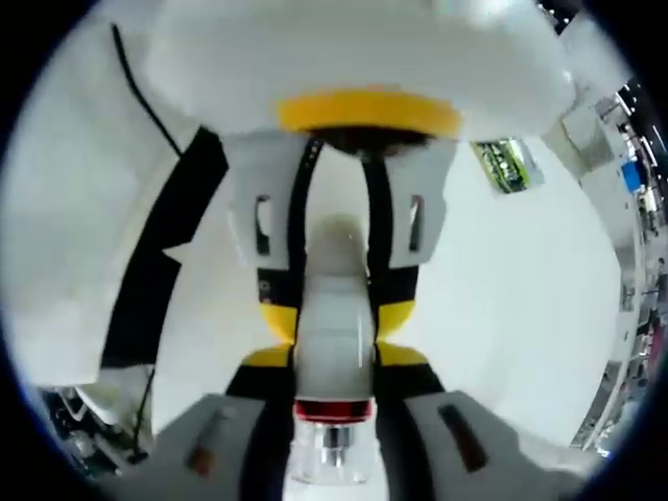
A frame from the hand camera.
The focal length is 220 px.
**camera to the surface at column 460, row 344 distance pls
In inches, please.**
6.6 in

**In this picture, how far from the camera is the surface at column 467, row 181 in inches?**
7.8 in

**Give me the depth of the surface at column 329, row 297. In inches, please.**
4.2 in

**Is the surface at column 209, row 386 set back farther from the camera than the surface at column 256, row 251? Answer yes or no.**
yes

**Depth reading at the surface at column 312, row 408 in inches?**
3.1 in

